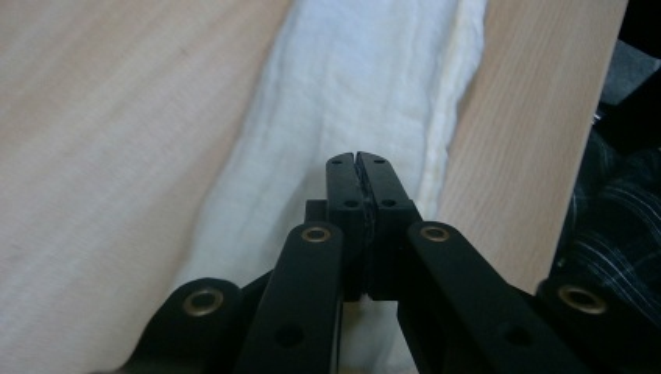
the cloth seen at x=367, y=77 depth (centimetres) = 13
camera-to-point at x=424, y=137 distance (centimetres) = 13
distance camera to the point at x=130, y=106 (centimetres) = 11
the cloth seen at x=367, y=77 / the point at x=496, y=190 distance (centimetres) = 7
